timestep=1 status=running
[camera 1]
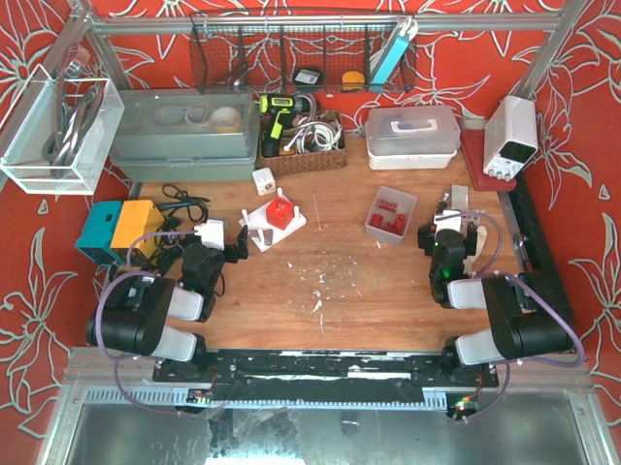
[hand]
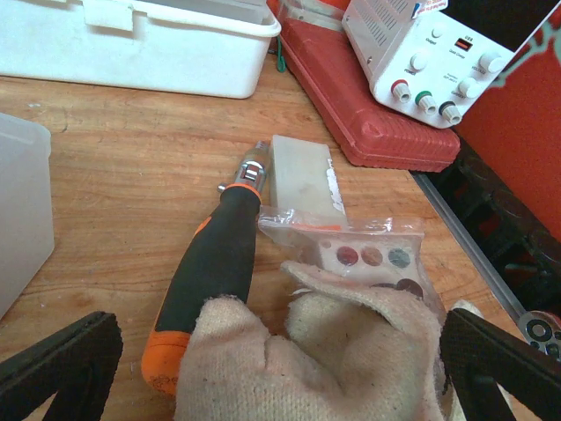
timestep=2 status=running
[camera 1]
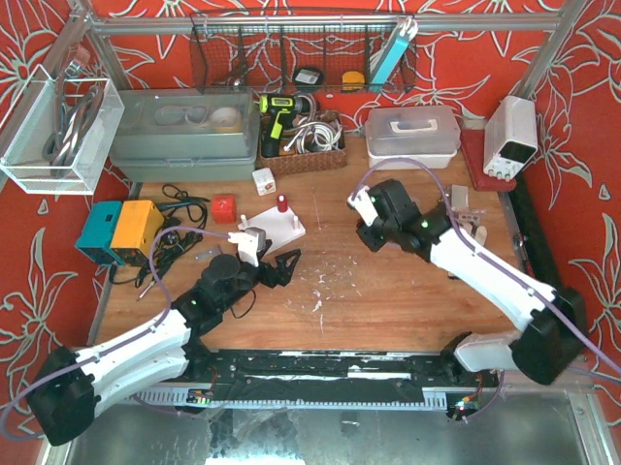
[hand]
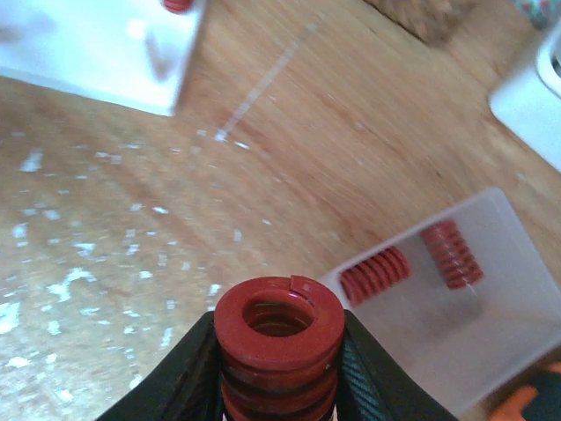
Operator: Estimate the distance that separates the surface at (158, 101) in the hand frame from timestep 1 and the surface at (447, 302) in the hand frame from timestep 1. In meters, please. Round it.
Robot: Somewhere around 0.27 metres.
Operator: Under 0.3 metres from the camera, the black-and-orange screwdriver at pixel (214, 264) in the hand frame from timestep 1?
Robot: Yes.
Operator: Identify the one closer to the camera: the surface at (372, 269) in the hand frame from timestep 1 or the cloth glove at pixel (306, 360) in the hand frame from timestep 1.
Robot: Should be the cloth glove at pixel (306, 360) in the hand frame from timestep 1.
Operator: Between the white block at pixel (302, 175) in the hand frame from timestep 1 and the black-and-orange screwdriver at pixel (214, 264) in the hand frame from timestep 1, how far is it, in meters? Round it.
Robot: 0.11 metres
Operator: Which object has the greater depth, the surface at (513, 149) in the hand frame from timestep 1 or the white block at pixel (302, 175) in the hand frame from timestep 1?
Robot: The surface at (513, 149) in the hand frame from timestep 1 is the farther one.
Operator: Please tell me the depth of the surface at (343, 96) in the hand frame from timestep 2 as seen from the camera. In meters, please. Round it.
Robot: Estimated at 0.32 metres.
